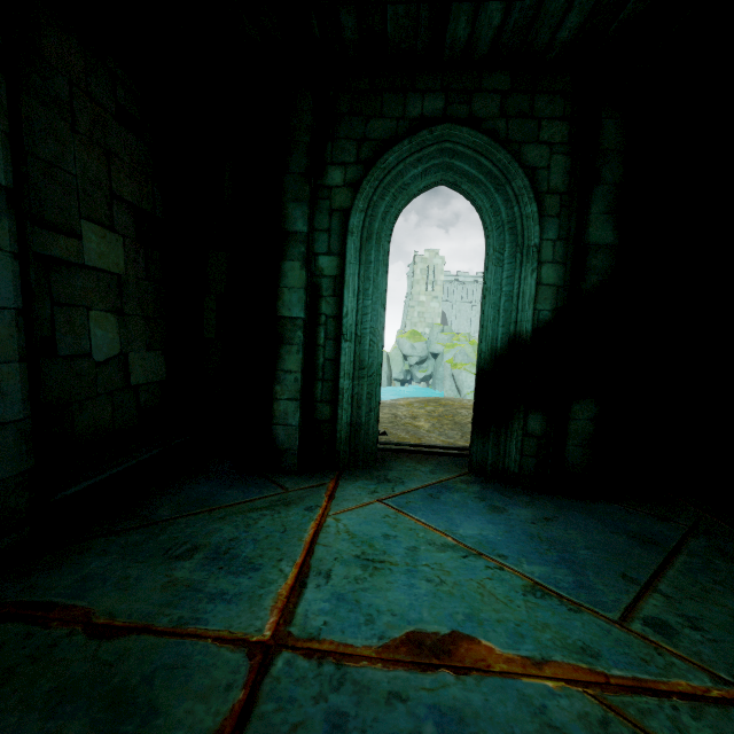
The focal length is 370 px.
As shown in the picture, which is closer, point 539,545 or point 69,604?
point 69,604

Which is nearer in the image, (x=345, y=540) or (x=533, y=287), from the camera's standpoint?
(x=345, y=540)

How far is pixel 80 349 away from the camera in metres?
3.86

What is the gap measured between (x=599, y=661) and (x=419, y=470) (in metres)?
2.98

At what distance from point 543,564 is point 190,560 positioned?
2775 millimetres

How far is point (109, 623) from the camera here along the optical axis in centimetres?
215

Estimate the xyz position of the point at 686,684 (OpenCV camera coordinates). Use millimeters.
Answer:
(1714, 1702, 1970)

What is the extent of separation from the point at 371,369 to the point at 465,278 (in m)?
70.6

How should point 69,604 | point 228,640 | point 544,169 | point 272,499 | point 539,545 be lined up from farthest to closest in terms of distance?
point 544,169 > point 272,499 > point 539,545 > point 69,604 > point 228,640

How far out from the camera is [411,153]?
4.52 metres

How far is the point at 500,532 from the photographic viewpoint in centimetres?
346

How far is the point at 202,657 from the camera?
6.43 ft

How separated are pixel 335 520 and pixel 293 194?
3756mm

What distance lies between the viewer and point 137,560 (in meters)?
2.74

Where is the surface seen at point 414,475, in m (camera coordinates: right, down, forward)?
(0.62, 1.42, 4.81)

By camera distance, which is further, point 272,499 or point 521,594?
point 272,499

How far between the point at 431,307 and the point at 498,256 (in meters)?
55.1

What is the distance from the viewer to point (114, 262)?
14.3 ft

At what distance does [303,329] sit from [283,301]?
43 centimetres

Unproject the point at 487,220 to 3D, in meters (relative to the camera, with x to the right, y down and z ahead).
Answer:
(1.57, -1.90, 4.77)

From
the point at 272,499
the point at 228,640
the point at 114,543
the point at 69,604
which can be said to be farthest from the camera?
the point at 272,499

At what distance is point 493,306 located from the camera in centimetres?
478

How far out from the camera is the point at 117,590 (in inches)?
95.5
